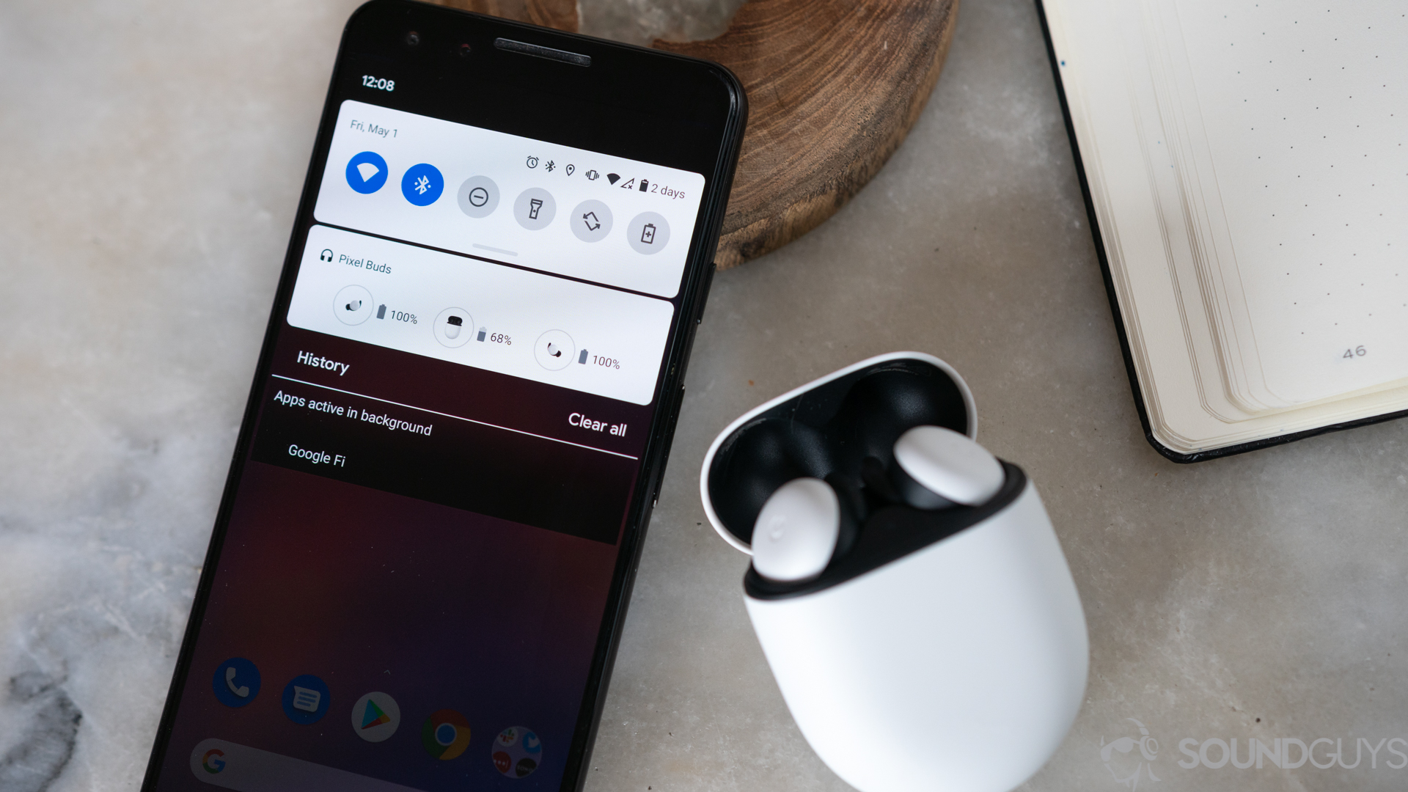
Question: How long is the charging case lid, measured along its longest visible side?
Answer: It's 4.5 cm long.

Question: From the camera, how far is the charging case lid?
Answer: Roughly 15.5 cm.

